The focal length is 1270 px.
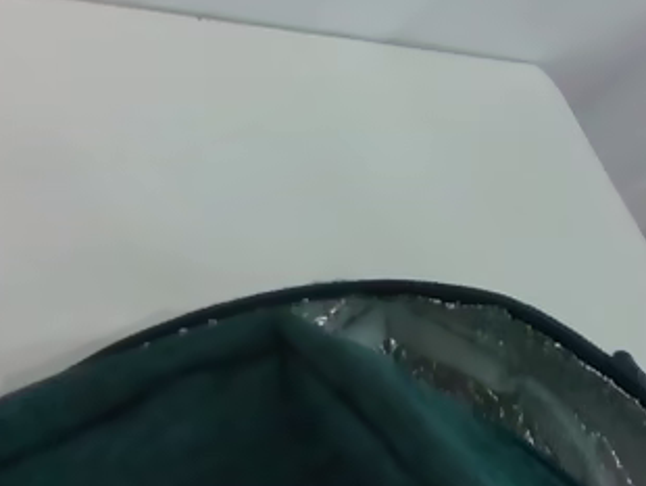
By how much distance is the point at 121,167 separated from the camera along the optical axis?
1.626ft

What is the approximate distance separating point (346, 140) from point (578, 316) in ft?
0.622

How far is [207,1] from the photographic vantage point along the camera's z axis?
1.932ft

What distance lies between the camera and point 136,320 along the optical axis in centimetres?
45.4

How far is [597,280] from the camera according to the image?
783 mm

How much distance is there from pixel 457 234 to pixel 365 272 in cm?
10.4

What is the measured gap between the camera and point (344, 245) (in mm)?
587

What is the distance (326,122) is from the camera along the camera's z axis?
63.6cm

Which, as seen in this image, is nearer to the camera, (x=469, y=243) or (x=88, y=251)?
(x=88, y=251)

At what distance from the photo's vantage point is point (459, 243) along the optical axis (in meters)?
0.673

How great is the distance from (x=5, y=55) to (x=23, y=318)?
11.7 centimetres

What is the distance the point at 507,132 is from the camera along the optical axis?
0.799m

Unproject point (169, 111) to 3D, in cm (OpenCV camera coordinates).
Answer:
(-6.4, -5.5, 54.0)

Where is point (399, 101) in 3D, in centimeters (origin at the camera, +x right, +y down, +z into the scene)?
(4.2, -7.8, 70.9)

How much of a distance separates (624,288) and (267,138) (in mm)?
317

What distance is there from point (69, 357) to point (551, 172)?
0.471 meters

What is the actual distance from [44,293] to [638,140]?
34.98 inches

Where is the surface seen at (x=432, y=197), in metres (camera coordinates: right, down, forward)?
(0.058, -0.024, 0.678)

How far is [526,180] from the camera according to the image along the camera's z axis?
782 mm
